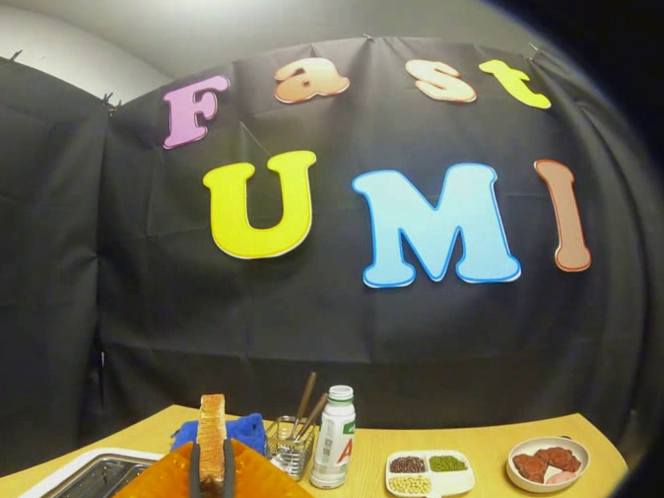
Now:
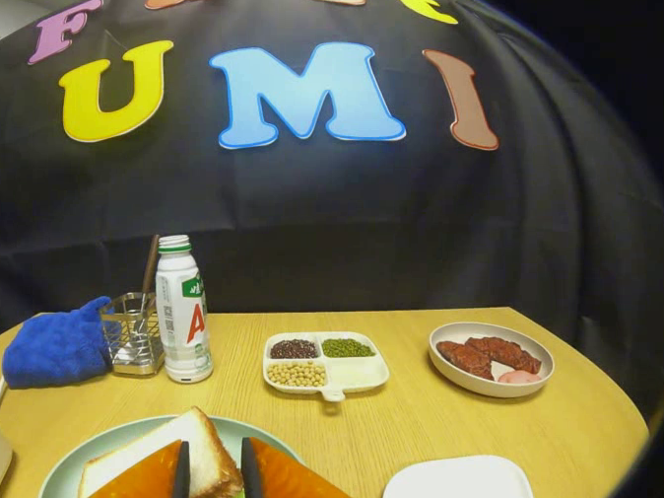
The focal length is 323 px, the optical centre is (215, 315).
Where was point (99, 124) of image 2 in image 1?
[249, 241]
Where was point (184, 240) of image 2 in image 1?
[349, 393]
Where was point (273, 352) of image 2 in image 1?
[392, 467]
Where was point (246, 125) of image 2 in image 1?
[388, 264]
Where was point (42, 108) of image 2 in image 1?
[186, 206]
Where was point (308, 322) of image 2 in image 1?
[419, 441]
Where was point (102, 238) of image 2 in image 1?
[248, 350]
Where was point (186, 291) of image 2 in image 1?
[345, 430]
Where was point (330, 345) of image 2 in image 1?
[435, 461]
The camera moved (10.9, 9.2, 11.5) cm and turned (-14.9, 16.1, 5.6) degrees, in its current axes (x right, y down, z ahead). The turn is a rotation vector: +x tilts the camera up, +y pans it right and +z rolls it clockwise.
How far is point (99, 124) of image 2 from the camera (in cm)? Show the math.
Match in image 1: (249, 241)
Lens distortion: too large to triangulate
Depth ≈ 57.7 cm
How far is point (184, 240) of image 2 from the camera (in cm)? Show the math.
Match in image 1: (349, 393)
Lens distortion: too large to triangulate
Depth ≈ 37.0 cm
